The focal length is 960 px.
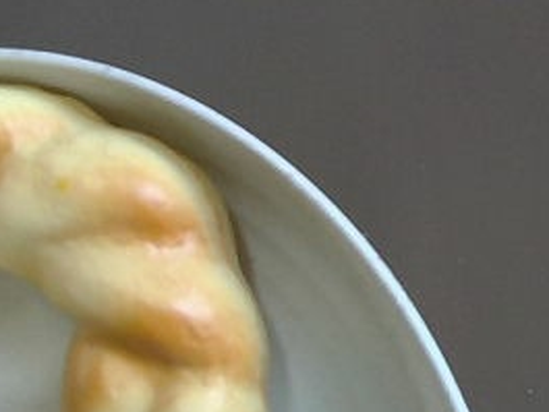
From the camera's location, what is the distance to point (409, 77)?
363 millimetres

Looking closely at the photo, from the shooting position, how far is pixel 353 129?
0.378 m

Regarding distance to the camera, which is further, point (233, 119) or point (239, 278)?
point (233, 119)

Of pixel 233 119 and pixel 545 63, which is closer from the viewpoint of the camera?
pixel 545 63

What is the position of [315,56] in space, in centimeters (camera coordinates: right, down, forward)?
(1.6, -6.0, 38.3)

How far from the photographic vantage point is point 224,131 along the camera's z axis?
7.27 inches

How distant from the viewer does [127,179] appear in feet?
0.594

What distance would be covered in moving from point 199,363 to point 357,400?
0.112ft

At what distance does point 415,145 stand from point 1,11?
0.216 m

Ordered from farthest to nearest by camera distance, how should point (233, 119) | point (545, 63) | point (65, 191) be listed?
1. point (233, 119)
2. point (545, 63)
3. point (65, 191)

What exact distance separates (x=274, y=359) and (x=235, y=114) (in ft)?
0.721

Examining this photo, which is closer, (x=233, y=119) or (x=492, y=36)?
(x=492, y=36)

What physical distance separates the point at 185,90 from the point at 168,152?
228 millimetres

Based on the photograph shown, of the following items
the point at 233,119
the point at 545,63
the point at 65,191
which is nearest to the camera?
the point at 65,191

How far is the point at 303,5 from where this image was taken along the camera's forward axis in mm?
383

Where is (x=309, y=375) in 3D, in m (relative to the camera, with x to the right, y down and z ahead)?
(0.007, 0.033, 0.194)

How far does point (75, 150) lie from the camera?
18.4cm

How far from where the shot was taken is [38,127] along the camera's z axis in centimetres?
18.9

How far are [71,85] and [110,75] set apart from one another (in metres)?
0.011

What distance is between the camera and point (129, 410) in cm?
17.5

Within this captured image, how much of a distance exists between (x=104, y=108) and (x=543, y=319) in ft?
0.689

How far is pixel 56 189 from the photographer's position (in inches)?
7.10

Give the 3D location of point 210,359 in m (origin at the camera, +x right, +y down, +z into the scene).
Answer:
(-0.011, 0.026, 0.174)
